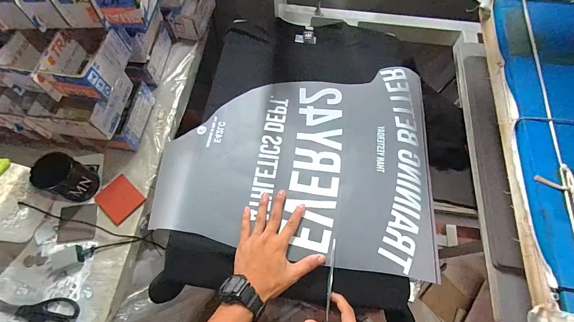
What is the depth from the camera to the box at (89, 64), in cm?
55.5
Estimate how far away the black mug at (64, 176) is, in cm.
60.8
